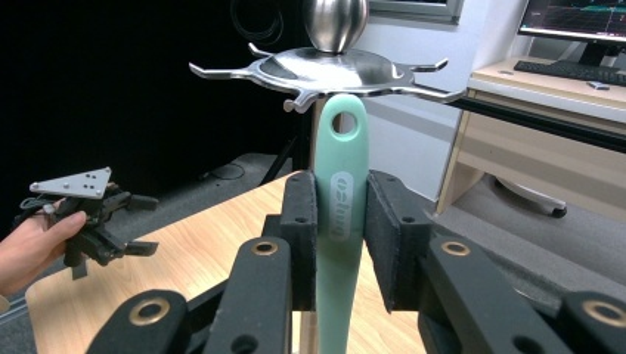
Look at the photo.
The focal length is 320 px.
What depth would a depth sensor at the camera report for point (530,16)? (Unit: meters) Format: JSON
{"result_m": 1.44}
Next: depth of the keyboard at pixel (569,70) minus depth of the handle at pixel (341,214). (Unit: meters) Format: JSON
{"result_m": 1.24}
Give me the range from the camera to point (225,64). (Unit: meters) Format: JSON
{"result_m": 1.71}
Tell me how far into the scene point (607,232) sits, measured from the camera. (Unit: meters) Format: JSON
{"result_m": 1.65}
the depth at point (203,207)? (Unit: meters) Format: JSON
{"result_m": 1.75}
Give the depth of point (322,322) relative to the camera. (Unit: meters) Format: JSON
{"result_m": 0.14}
